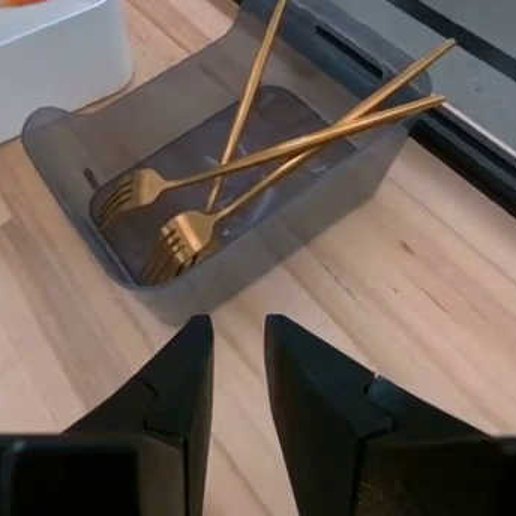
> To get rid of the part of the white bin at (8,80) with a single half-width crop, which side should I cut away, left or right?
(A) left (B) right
A
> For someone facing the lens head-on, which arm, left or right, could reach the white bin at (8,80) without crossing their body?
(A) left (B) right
B
